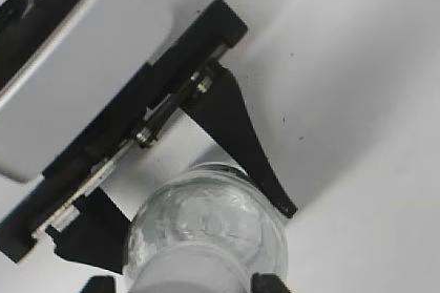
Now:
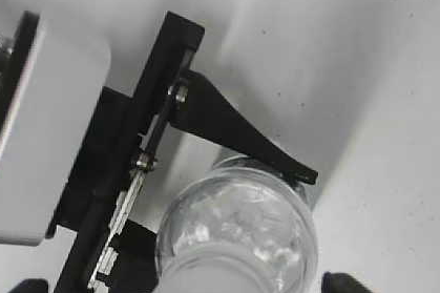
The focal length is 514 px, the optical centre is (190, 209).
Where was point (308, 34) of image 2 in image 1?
[331, 72]
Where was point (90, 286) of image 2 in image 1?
[35, 236]
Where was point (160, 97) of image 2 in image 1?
[181, 78]
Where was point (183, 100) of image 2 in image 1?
[204, 91]
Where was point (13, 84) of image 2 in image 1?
[62, 14]
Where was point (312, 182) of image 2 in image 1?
[289, 215]
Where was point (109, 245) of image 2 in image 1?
[73, 203]
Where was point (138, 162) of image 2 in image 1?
[138, 134]
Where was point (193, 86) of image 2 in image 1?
[217, 81]
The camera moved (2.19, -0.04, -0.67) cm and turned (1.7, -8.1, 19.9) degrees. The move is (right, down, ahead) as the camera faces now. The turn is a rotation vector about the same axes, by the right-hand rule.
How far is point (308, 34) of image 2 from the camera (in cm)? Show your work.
Same point in image 1: (331, 72)
Lens distortion: small
With the camera's turn undone = (331, 72) rotated by (-1.7, 8.1, -19.9) degrees = (354, 29)
Shift in x = 354 - 308 = 46 px
Pixels from centre = 354 - 190 = 164 px
Depth = (focal length * move right - pixels from centre * move ahead) / shift = (514 * 2.19 - 164 * (-0.67)) / 46 = (1125.66 - (-109.88)) / 46 = 1235.54 / 46 = 26.9 cm
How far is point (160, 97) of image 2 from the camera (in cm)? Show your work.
Same point in image 1: (181, 78)
Lens distortion: small
With the camera's turn undone = (181, 78) rotated by (-1.7, 8.1, -19.9) degrees = (211, 92)
Shift in x = 211 - 160 = 51 px
Pixels from centre = 211 - 190 = 21 px
Depth = (focal length * move right - pixels from centre * move ahead) / shift = (514 * 2.19 - 21 * (-0.67)) / 51 = (1125.66 - (-14.07)) / 51 = 1139.73 / 51 = 22.3 cm
